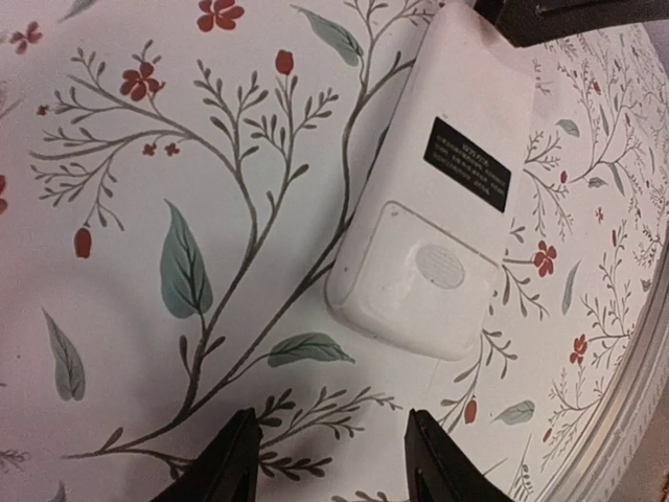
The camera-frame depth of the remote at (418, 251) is 0.099 meters.
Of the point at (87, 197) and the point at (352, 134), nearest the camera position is the point at (87, 197).
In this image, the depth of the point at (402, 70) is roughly 0.123 meters.
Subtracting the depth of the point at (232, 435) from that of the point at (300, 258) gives 0.028 meters.
